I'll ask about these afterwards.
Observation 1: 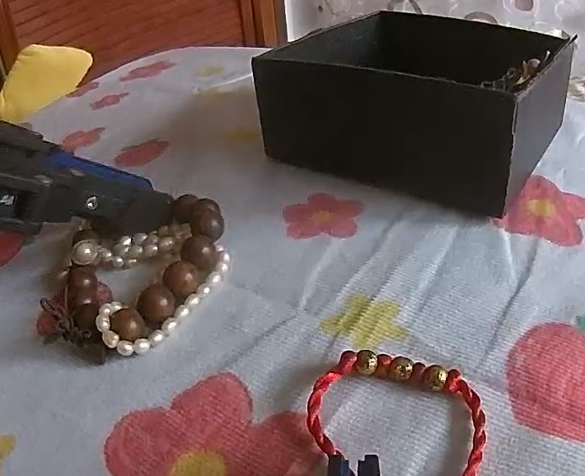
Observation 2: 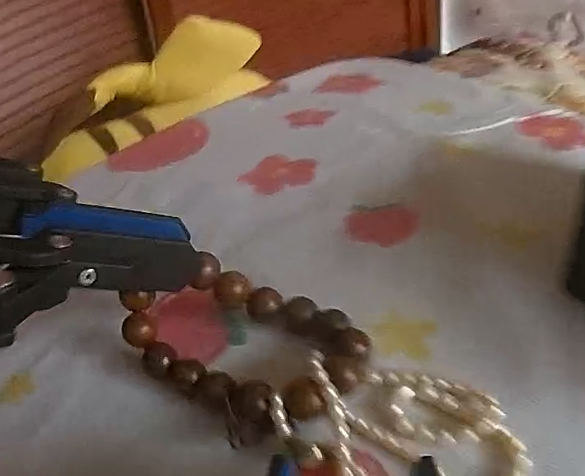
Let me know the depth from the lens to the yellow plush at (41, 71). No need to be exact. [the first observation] Somewhere near 65 cm.
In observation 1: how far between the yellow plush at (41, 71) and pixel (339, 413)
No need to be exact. It's about 71 cm.
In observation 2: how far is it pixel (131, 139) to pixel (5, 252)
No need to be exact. It's about 53 cm.
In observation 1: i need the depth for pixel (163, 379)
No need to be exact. Around 16 cm.
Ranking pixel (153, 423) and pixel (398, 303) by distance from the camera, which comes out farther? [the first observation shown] Pixel (398, 303) is deeper.
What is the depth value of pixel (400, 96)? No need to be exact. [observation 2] Pixel (400, 96) sits about 37 cm away.
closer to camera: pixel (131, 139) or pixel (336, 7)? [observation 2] Pixel (131, 139), by the look of it.
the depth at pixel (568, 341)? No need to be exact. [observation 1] The camera is 15 cm from pixel (568, 341).
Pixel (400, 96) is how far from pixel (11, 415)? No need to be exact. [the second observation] Roughly 33 cm in a straight line.
